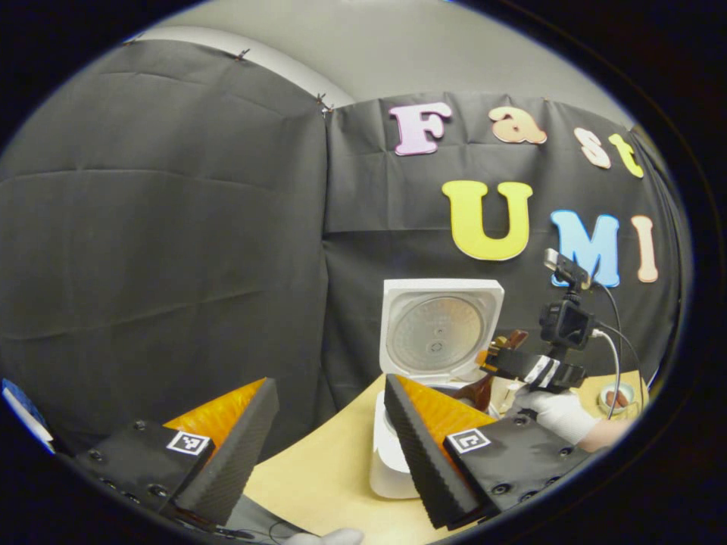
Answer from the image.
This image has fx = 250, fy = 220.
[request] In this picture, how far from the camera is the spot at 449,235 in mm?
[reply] 896
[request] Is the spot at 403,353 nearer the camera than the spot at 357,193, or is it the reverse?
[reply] spot at 403,353
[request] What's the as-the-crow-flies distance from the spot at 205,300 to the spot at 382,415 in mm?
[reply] 573
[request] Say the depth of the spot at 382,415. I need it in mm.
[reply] 396
